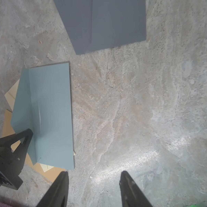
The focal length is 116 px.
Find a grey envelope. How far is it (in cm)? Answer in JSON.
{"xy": [108, 23], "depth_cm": 20.8}
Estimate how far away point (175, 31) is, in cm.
17.8
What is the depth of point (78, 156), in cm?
26.1
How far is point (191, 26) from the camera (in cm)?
17.0
